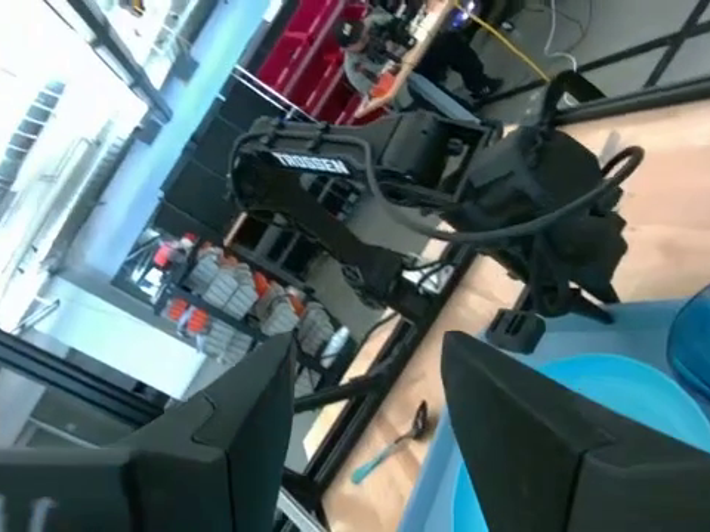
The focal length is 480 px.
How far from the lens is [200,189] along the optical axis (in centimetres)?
408.3

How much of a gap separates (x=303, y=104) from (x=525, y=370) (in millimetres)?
4009

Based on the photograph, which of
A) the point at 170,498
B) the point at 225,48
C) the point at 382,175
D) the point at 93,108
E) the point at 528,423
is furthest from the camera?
the point at 225,48

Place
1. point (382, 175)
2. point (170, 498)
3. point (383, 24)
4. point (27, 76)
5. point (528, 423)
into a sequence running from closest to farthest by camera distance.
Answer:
point (170, 498), point (528, 423), point (382, 175), point (383, 24), point (27, 76)

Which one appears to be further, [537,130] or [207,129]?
[207,129]

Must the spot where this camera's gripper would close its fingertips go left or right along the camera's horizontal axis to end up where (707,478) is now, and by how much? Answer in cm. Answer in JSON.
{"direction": "right", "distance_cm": 2.8}

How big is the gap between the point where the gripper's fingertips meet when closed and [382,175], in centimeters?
32.3

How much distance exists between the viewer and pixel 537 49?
9.699 feet

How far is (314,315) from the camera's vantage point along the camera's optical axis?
297.9cm

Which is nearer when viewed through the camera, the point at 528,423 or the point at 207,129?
the point at 528,423

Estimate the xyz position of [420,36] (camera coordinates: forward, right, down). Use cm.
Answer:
(251.0, 33.6, -119.5)

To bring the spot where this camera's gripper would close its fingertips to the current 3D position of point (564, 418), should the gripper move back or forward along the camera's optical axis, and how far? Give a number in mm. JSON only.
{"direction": "back", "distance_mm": 42}

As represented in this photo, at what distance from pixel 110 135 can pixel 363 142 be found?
4.418 meters

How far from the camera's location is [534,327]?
42.4 centimetres

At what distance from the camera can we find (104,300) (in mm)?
4547

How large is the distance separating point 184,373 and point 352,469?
443.4 centimetres

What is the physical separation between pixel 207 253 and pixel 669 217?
2408mm

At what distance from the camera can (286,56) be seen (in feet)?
12.417

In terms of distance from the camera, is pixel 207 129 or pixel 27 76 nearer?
pixel 27 76

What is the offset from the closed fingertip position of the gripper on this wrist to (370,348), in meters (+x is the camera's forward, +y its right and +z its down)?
(0.792, 0.025, 0.135)

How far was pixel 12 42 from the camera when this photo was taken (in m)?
3.033

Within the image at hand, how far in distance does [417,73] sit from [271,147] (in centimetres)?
252.1

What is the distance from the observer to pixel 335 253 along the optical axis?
68.6 centimetres

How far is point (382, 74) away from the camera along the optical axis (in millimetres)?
2585

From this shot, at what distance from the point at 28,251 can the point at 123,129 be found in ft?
4.606

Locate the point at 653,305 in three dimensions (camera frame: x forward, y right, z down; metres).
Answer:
(0.445, 0.265, 0.035)

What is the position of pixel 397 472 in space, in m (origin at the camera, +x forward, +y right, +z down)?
(0.651, 0.056, 0.280)
